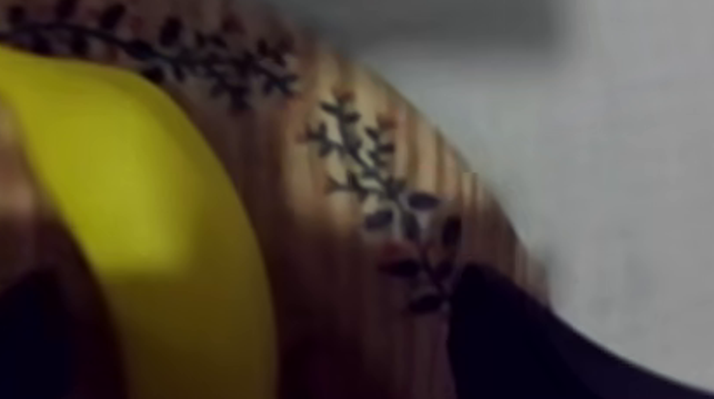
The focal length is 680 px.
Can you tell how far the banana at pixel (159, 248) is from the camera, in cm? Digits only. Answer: 12
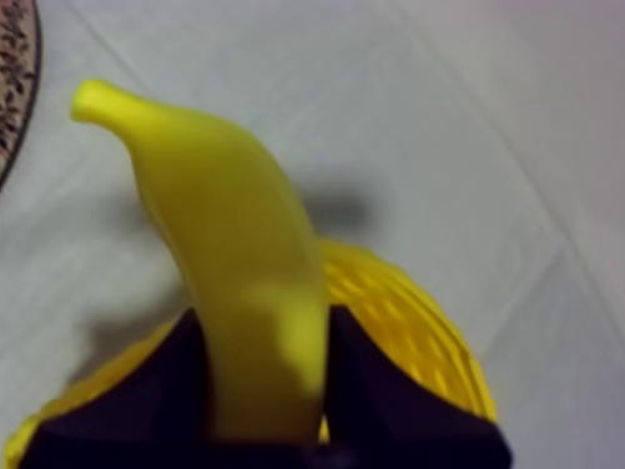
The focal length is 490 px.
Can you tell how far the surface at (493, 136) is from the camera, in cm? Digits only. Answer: 36
